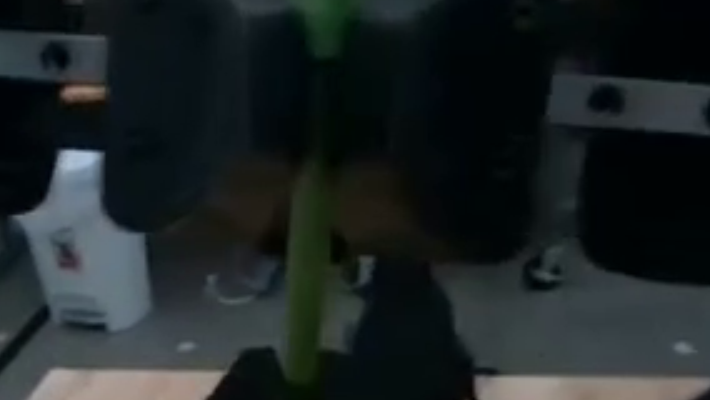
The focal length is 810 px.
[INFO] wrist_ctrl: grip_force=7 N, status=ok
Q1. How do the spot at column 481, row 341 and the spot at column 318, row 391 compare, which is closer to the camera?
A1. the spot at column 318, row 391

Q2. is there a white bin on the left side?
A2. Yes, on the floor.

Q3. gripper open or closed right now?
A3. It looks closed around the green stem, though the view is too dark and blurry to be certain.

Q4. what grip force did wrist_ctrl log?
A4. It logged a grip force of 7 N.

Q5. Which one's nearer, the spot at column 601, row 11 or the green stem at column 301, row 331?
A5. the green stem at column 301, row 331

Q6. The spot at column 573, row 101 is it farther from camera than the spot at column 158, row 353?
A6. no

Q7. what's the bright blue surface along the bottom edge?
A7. It's not blue, it's a pale wood-coloured surface.

